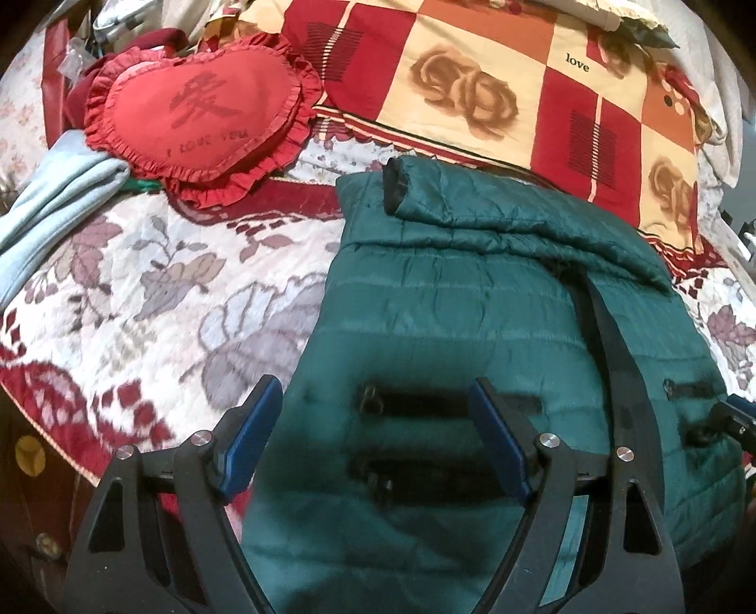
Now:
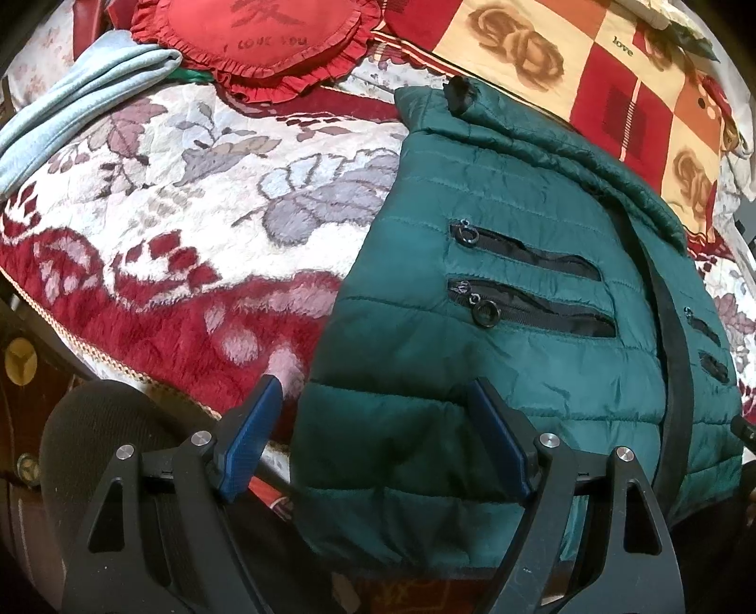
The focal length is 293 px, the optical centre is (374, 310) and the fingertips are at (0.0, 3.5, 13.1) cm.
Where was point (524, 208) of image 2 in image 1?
[454, 336]
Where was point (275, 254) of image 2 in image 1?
[213, 416]
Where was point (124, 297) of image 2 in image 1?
[106, 441]
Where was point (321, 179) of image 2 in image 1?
[252, 323]
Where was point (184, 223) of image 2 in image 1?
[142, 372]
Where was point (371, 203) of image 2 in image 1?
[290, 361]
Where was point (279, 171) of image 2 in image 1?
[217, 312]
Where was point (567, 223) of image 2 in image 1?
[509, 341]
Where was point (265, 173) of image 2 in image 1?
[205, 314]
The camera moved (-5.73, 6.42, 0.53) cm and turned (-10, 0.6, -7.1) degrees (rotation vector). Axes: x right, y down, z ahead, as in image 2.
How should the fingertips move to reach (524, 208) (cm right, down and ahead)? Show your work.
In image 1: (454, 336)
Lens distortion: too large to triangulate
Depth by eye: about 17.5 cm
Right of the camera: about 10.4 cm
Down from the camera: about -7.0 cm
From the fingertips = (right, down, depth) - fingertips = (10.4, -7.0, 17.5) - (0.0, 3.5, 13.1) = (10.4, -10.5, 4.4) cm
If I closed now, would that point be between the fingertips? no
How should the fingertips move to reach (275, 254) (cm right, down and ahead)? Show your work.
In image 1: (213, 416)
Lens distortion: too large to triangulate
Depth by eye: about 17.0 cm
Right of the camera: about -6.1 cm
Down from the camera: about -3.4 cm
From the fingertips = (right, down, depth) - fingertips = (-6.1, -3.4, 17.0) - (0.0, 3.5, 13.1) = (-6.1, -6.9, 3.9) cm
If I closed now, would that point be between the fingertips? no
